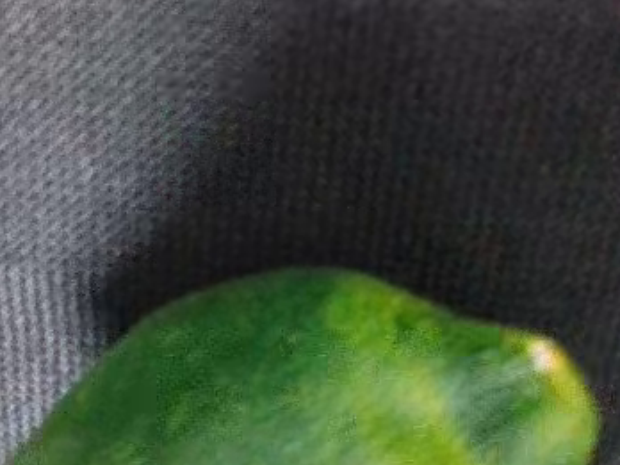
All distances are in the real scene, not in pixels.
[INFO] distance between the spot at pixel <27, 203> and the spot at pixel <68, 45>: 2.2 centimeters
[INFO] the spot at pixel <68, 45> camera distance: 12.8 centimeters
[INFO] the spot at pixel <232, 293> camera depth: 11.4 centimeters
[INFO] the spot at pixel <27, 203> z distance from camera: 13.8 centimeters
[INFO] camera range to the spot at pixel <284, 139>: 13.2 centimeters
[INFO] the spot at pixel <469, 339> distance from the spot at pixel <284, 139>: 3.7 centimeters
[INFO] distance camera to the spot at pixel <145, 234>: 13.9 centimeters
